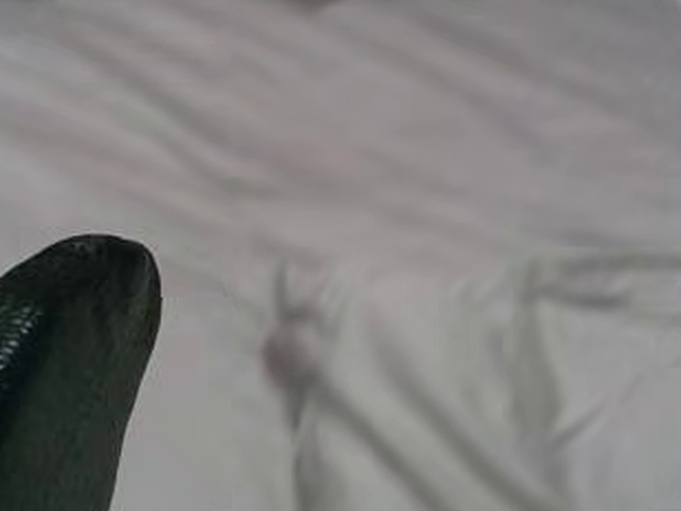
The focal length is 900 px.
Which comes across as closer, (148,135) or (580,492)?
(580,492)

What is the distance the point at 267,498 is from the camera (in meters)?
0.47

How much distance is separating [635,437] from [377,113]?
1.477 feet

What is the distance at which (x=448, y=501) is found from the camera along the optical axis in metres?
0.42

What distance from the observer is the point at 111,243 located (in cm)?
9.9

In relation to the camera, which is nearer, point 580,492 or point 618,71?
point 580,492

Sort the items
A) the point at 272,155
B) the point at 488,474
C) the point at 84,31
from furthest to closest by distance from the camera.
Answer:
the point at 84,31
the point at 272,155
the point at 488,474

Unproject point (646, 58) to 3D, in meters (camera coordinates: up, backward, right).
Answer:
(0.205, -0.900, 0.320)

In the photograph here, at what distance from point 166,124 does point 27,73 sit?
0.18 meters

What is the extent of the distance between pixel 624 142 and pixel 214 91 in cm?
39.3

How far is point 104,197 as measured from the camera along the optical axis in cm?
72.7

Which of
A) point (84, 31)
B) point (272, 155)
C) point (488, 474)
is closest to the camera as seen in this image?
point (488, 474)

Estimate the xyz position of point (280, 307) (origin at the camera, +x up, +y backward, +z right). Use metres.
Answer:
(-0.031, -0.550, -0.035)

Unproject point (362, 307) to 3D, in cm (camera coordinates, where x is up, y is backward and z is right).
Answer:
(-2.9, -50.7, 1.3)

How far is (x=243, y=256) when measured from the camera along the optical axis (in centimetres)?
65.4

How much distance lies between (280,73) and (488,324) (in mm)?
474

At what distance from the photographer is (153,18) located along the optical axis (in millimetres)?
1003

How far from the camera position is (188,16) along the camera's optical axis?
3.308 feet

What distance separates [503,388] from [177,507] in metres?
0.18

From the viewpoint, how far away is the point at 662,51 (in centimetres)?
90.7

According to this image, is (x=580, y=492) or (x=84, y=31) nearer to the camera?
(x=580, y=492)

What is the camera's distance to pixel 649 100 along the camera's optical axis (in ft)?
2.74

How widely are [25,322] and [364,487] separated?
377 mm
